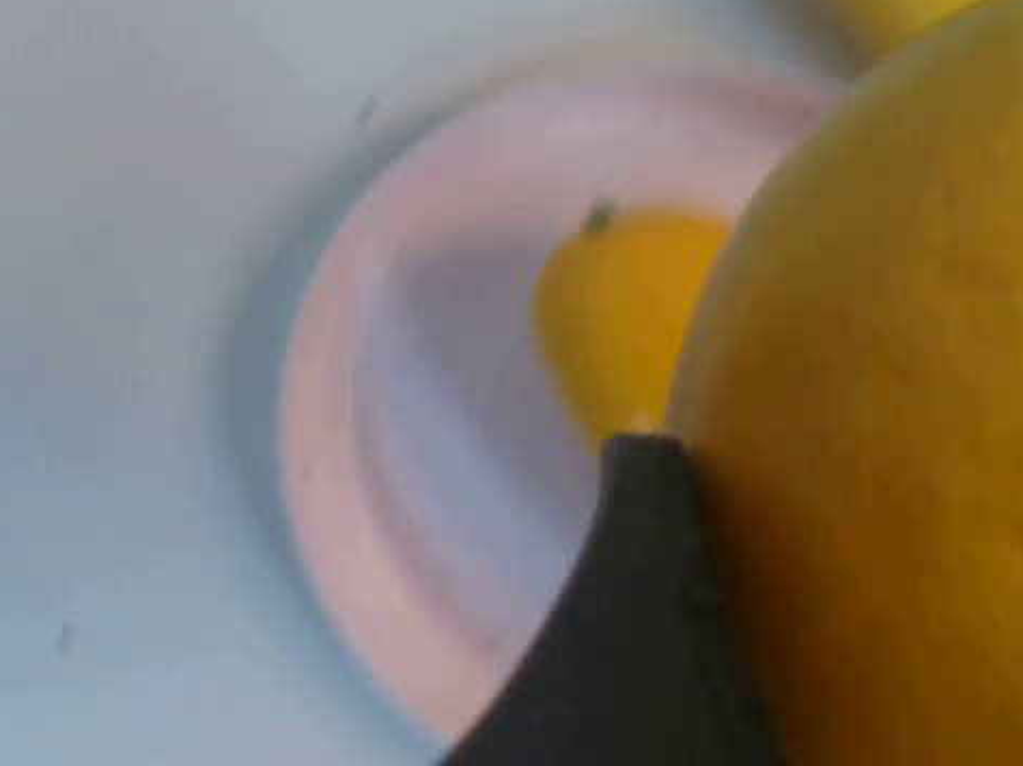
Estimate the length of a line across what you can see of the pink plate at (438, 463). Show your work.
Actual span ≈ 15.6 cm
Edges: (334, 613), (641, 62)
Span in pixels = √((641 − 334)² + (613 − 62)²) = 631 px
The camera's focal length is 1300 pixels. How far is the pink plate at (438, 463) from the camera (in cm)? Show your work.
Distance from the camera = focal length × actual span ÷ span in pixels = 1300 × 15.6 ÷ 631 = 32.1 cm
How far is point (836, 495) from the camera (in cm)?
9.1
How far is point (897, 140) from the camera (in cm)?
9.7
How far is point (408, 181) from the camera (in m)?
0.300
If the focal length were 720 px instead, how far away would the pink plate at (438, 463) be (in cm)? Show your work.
Distance from the camera = focal length × actual span ÷ span in pixels = 720 × 15.6 ÷ 631 = 17.8 cm
